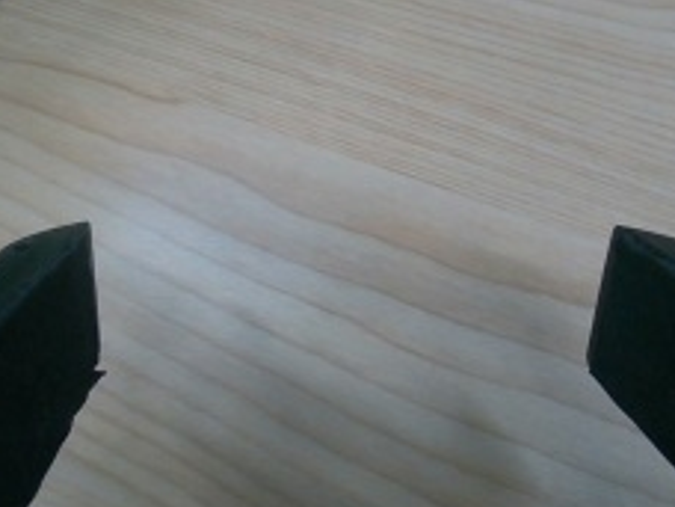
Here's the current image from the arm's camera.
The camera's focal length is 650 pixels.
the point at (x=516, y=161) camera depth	6.1 inches
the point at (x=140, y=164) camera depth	5.9 inches
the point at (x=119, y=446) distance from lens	4.6 inches
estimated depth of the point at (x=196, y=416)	4.7 inches
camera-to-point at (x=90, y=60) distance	6.5 inches
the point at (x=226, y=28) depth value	6.8 inches
